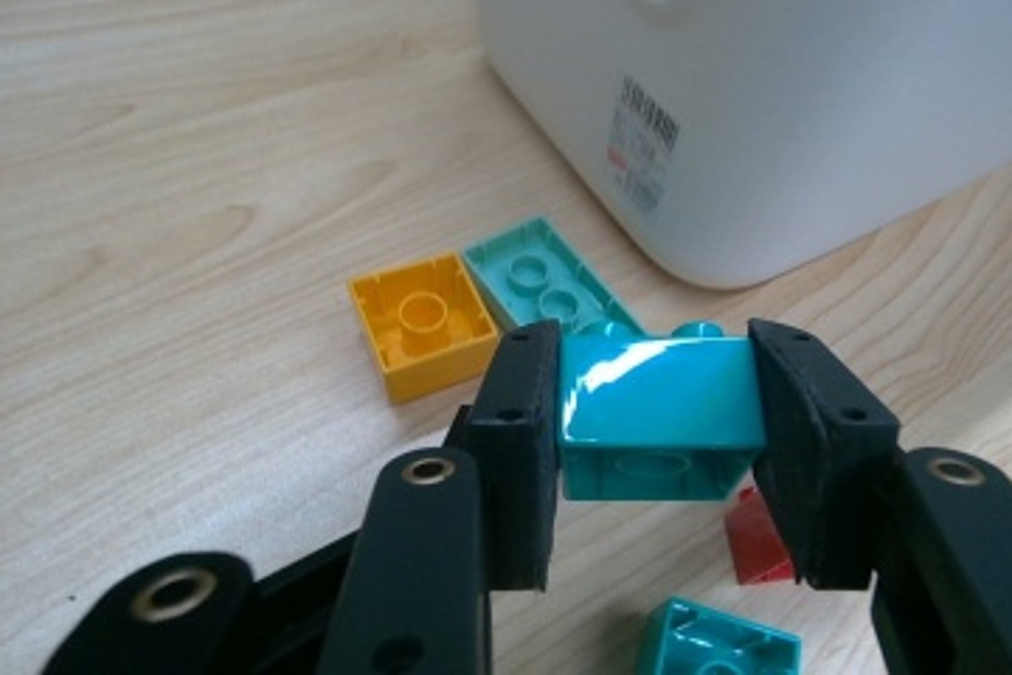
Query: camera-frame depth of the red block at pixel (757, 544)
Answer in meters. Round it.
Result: 0.16 m
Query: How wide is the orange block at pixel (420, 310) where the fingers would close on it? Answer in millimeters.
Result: 31 mm
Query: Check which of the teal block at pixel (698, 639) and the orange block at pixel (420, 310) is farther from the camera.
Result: The orange block
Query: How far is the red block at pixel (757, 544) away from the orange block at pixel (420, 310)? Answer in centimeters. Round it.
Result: 11 cm
